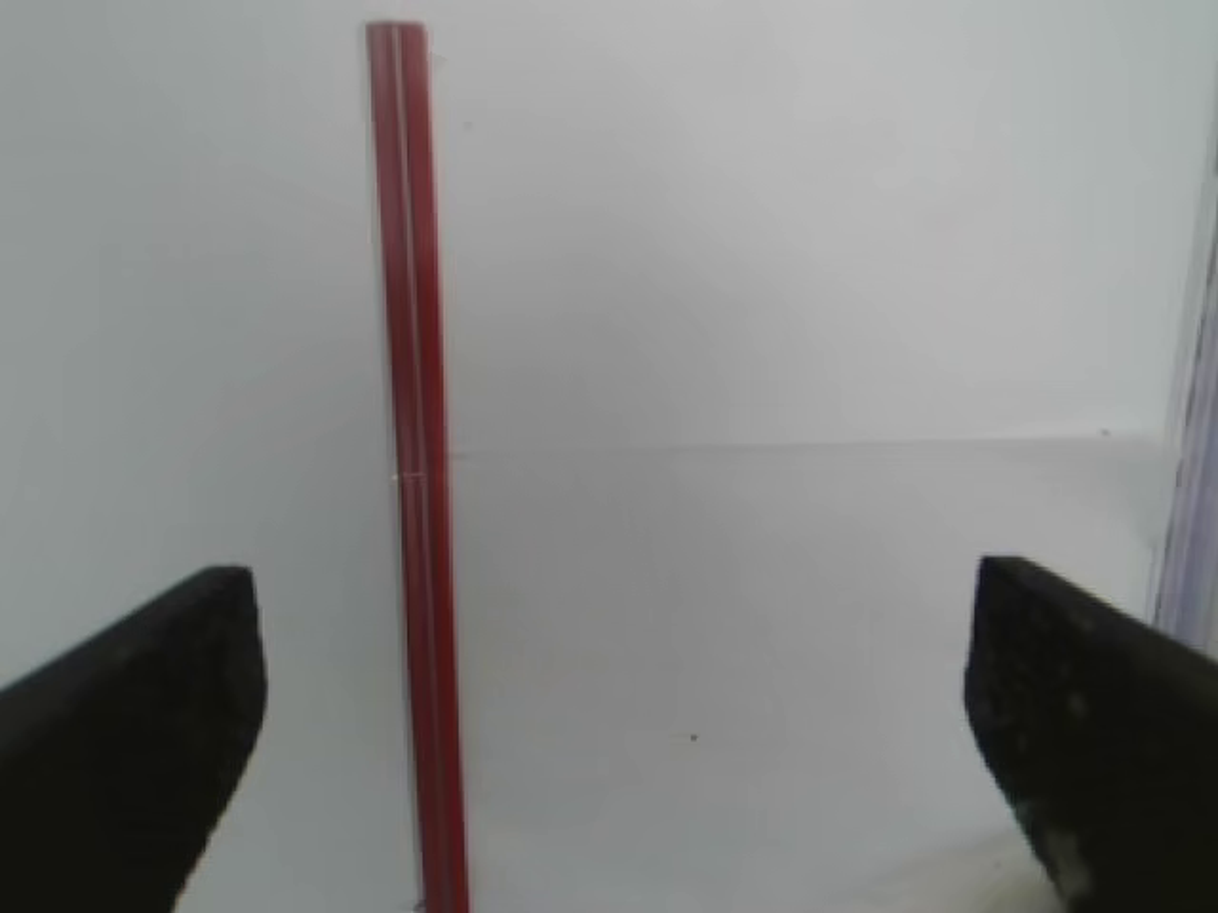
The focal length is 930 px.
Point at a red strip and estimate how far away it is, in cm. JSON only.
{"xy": [423, 478], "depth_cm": 20.9}
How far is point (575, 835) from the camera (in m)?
0.236
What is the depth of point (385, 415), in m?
0.204
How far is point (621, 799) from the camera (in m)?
0.233
